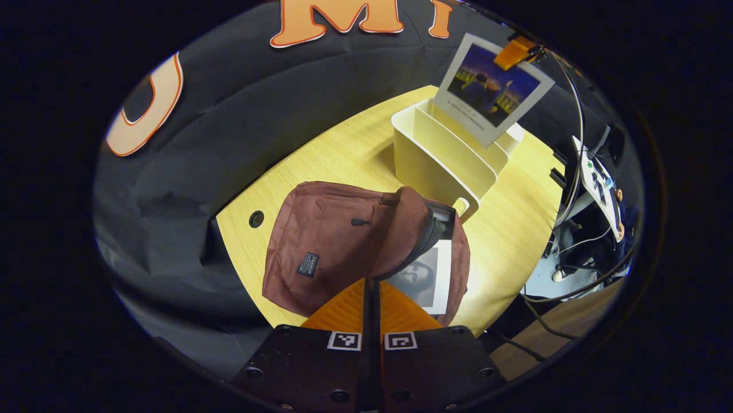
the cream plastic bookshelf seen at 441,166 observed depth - 11.4 in.
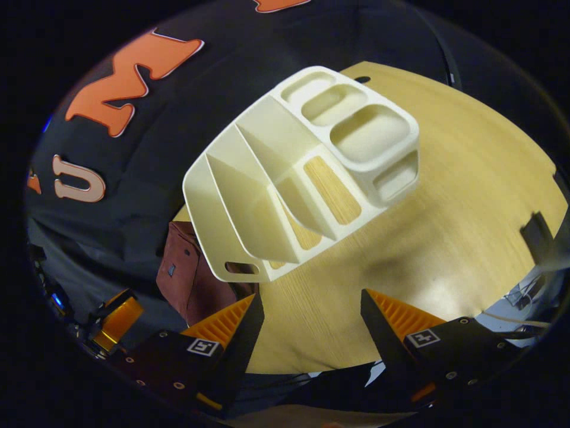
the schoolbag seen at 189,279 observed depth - 15.4 in.
